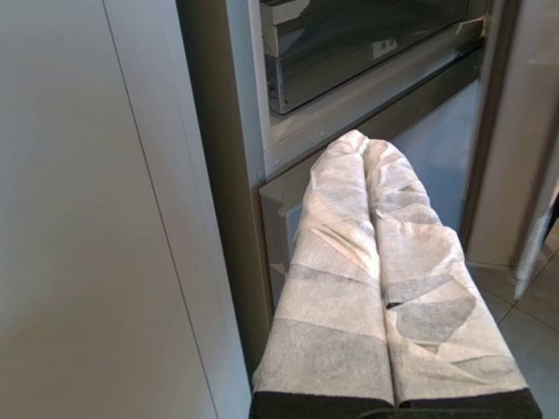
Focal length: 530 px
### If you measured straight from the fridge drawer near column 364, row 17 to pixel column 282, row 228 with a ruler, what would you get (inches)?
11.9 in.

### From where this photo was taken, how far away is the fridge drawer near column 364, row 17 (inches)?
26.8 in.

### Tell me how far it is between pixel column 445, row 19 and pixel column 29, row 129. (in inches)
25.9 in.

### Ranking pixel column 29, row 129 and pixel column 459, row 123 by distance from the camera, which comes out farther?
Pixel column 459, row 123.

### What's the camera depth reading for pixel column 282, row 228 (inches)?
24.1 in.

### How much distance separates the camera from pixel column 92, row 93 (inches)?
18.0 in.

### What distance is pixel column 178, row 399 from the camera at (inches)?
29.8 in.

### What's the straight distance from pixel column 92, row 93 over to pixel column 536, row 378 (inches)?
49.4 in.

